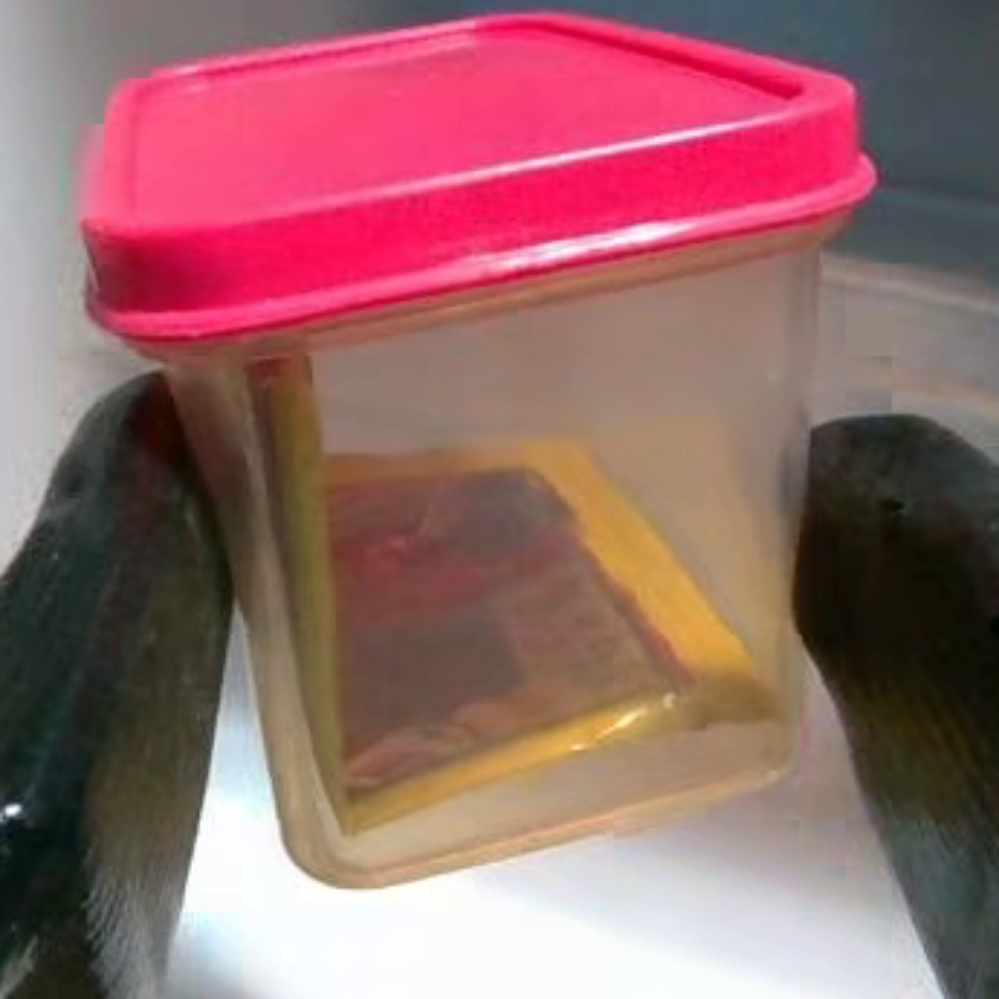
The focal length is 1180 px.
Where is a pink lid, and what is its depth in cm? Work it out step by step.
Location: (334, 178)
Endpoints: (81, 226), (840, 80)
Size in the image = sqrt((840 - 81)^2 + (226 - 80)^2) = 773 px
Actual size: about 5.4 cm
Distance from the camera = focal length * actual size / size in the image = 1180 * 5.4 / 773 = 8.2 cm
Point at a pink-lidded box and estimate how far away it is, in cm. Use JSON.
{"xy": [464, 285], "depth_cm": 7.5}
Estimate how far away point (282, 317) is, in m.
0.07
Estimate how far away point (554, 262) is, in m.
0.08
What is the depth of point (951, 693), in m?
0.07
